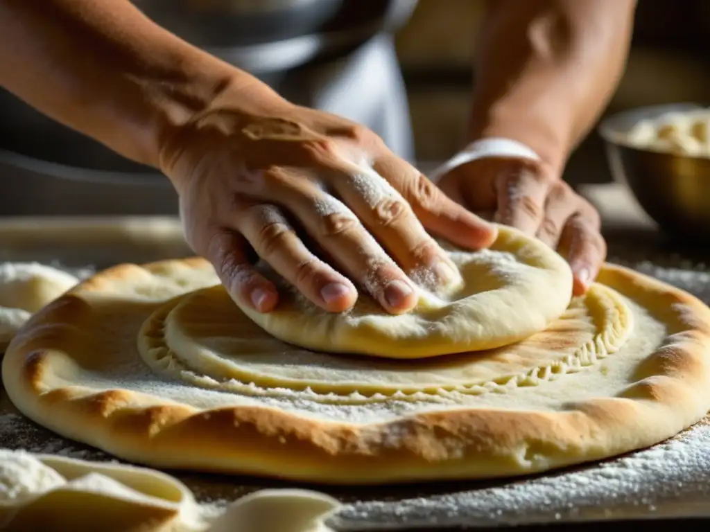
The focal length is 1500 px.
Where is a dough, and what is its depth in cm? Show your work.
Pixel: (446, 315)
Endpoints: (267, 332), (571, 281)
Span in the image = √((571 - 267)² + (332 - 281)²) = 308 px
Actual span ≈ 16.0 cm
Distance from the camera = focal length · actual span / span in the image = 1500 · 16.0 / 308 = 77.9 cm
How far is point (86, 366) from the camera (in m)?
0.79
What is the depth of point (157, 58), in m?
0.89
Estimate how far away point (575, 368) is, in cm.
77.5
